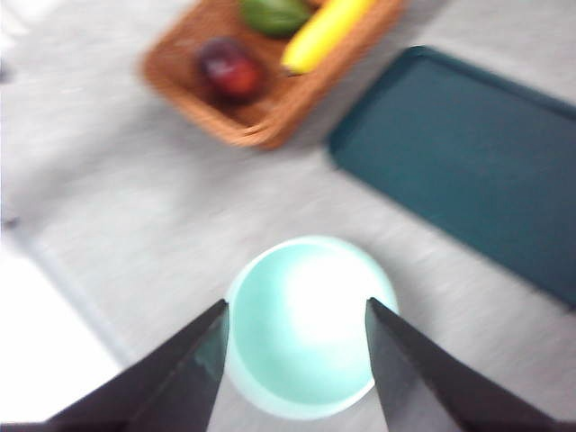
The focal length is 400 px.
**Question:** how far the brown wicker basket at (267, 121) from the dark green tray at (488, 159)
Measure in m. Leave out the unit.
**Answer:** 0.191

